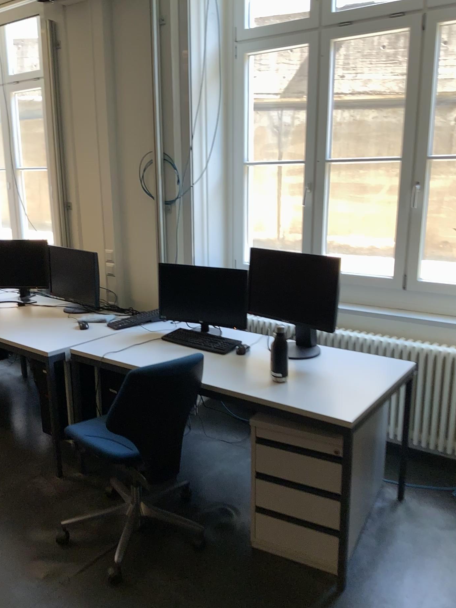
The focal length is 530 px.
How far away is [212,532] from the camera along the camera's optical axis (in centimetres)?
245

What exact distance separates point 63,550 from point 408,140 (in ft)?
9.05

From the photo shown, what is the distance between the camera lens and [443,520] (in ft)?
8.36

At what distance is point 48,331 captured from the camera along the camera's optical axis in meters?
3.14

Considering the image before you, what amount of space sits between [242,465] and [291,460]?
861 millimetres

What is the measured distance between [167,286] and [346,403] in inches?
54.2

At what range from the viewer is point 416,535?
2.44 m

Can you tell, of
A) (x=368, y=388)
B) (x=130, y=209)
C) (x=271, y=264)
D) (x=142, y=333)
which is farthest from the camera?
(x=130, y=209)

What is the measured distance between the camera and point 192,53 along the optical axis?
11.0 feet

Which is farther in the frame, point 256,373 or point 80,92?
point 80,92

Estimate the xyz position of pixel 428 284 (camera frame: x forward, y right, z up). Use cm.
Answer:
(312, 118, 12)

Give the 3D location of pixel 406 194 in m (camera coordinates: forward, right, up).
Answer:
(3.07, 1.04, 0.64)

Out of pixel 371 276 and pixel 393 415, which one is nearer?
pixel 393 415

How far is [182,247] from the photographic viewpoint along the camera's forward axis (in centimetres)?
353

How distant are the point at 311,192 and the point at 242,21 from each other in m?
1.23

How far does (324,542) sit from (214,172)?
8.15 ft

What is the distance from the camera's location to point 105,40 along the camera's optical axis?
3.47 meters

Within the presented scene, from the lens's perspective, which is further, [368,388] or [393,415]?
[393,415]

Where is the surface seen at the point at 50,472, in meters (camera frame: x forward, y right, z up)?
(2.96, -0.99, -0.94)

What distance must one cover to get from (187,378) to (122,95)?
86.6 inches

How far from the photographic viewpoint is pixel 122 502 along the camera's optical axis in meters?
2.43

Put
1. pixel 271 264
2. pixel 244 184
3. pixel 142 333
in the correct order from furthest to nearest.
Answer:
pixel 244 184, pixel 142 333, pixel 271 264

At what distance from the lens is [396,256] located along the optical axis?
126 inches
